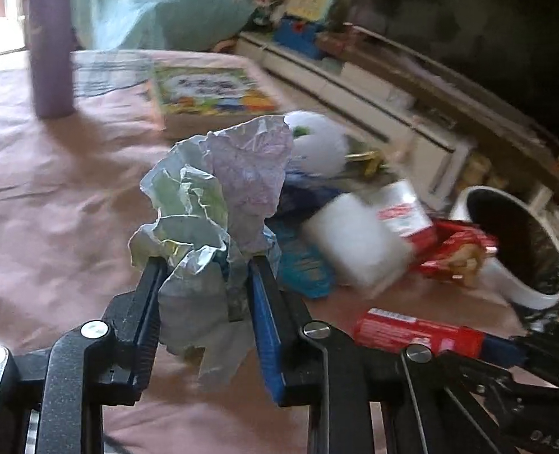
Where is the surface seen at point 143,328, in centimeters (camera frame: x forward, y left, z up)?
(8.0, 3.3, -2.7)

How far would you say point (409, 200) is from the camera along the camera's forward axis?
0.314 m

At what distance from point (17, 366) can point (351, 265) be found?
0.224 meters

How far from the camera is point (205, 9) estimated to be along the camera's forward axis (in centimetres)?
138.1

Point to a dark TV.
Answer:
[495, 29]

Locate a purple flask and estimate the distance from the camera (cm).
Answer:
[50,40], 28.9 cm

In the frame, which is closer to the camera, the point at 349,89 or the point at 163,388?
the point at 163,388

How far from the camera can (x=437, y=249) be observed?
0.926ft

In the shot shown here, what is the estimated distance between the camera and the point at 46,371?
0.058 meters

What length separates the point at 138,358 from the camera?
0.071 m

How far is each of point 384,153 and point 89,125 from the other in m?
1.121

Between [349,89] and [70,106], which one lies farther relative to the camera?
[349,89]

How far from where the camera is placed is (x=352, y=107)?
1.290 m

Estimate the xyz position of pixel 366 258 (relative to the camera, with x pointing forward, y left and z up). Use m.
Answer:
(0.253, -0.065, -0.024)

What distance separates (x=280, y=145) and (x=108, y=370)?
0.098 m

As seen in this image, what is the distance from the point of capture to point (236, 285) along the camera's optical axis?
0.114 m

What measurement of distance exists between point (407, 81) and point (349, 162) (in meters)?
0.910

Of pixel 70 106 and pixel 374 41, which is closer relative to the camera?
pixel 70 106

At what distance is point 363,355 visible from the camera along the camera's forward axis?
8.2 centimetres
